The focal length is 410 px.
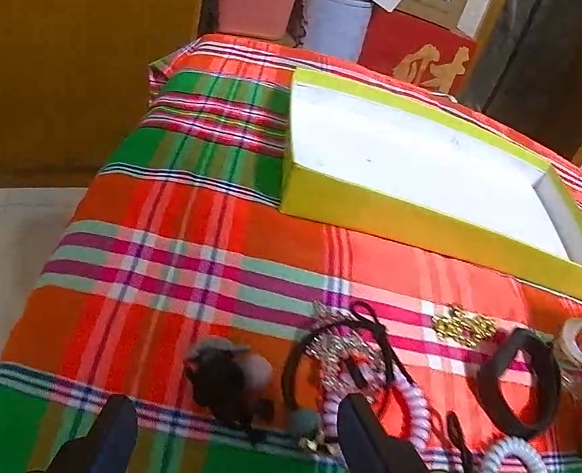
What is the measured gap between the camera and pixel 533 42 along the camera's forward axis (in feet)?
4.967

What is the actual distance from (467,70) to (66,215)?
127.3cm

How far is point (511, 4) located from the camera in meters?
1.382

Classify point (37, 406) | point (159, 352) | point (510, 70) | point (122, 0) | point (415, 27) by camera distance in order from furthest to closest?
1. point (510, 70)
2. point (415, 27)
3. point (122, 0)
4. point (159, 352)
5. point (37, 406)

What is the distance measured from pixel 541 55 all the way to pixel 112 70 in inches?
74.35

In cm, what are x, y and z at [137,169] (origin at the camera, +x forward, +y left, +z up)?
(22.9, 9.0, 4.2)

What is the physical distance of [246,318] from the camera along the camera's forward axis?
0.179 metres

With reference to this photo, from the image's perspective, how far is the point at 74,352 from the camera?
143 mm

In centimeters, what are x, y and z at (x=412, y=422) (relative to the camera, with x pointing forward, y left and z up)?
(16.0, -5.6, -7.9)

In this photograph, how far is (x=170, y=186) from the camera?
224 mm

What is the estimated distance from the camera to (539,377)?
0.199 m

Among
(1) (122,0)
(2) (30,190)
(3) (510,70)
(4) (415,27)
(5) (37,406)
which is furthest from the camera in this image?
(3) (510,70)

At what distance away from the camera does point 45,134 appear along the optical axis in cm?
74.0

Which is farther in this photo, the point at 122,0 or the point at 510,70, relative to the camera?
the point at 510,70

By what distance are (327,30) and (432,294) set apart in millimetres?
940

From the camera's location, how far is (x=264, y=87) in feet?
1.129

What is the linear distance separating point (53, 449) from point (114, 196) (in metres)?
0.138

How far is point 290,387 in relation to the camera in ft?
0.527

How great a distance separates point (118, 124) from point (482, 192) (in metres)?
0.713

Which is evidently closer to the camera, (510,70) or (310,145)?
(310,145)

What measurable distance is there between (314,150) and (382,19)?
3.144ft

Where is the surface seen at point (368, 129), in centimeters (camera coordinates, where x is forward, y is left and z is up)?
(33.3, -6.7, 9.1)
